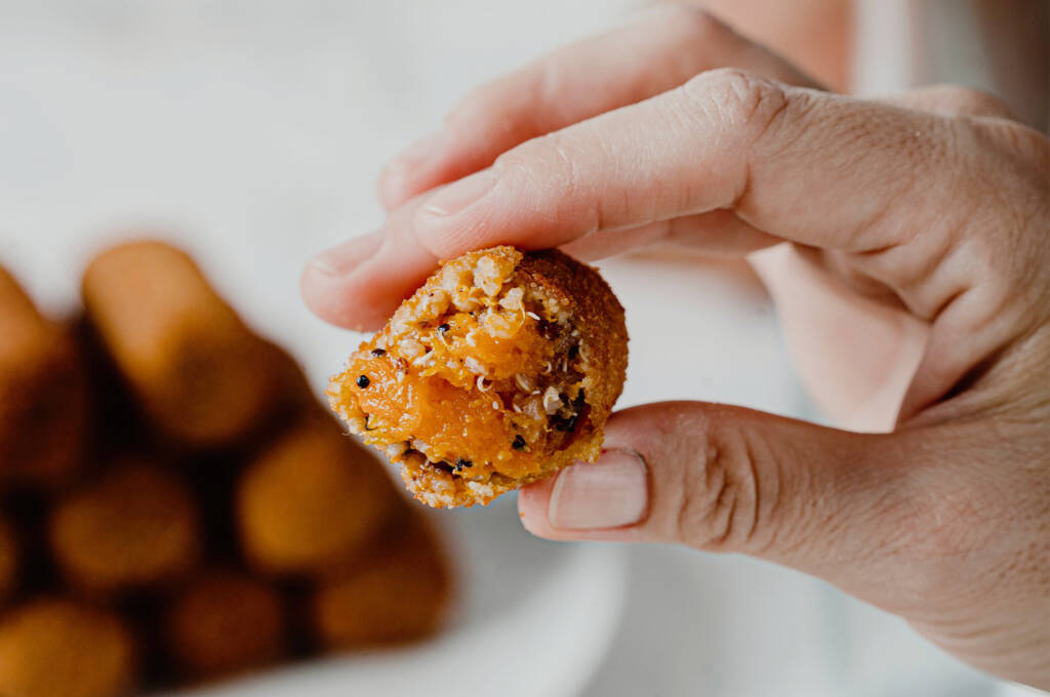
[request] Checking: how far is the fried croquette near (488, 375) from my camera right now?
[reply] Around 200 mm.
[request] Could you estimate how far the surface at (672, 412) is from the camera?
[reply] Around 220 mm.
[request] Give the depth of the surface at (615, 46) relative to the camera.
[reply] Around 272 mm.
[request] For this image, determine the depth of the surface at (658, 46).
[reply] Around 268 mm.
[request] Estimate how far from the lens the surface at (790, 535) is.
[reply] Around 218 mm.
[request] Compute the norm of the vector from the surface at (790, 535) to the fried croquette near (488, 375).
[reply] Around 56 mm.
